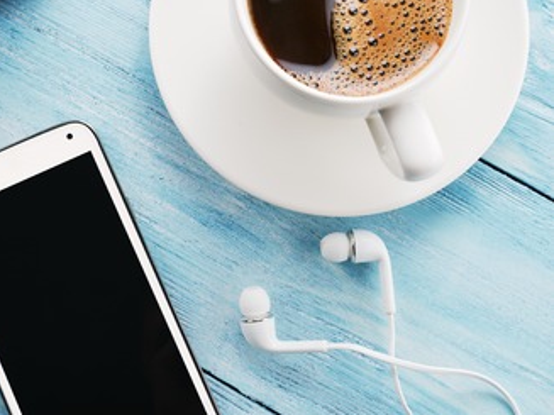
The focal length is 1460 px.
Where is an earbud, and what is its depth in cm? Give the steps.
Location: (266, 326)
Edges: (239, 302), (322, 351)
Apparent size = sqrt((322 - 239)^2 + (351 - 302)^2) = 96 px
Real size ≈ 3.8 cm
Depth = focal length * real size / apparent size = 1460 * 3.8 / 96 = 57.8 cm
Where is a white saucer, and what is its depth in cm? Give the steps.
Location: (288, 131)
Edges: (149, 36), (522, 77)
Apparent size = sqrt((522 - 149)^2 + (77 - 36)^2) = 375 px
Real size ≈ 14.4 cm
Depth = focal length * real size / apparent size = 1460 * 14.4 / 375 = 56.1 cm
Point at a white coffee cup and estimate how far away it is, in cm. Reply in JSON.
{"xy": [375, 104], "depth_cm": 50.1}
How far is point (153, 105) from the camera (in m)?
0.607
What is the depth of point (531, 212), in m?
0.601
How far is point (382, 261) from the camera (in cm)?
58.7
